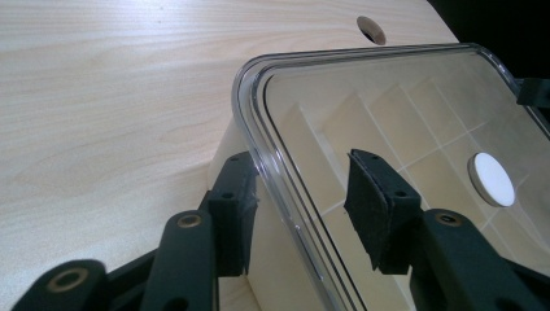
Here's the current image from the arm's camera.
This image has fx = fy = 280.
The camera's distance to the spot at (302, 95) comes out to 6.5 inches.
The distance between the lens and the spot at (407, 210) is 2.8 inches.
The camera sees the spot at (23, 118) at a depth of 5.7 inches.
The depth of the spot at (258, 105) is 3.8 inches.
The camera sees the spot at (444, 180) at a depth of 8.8 inches.
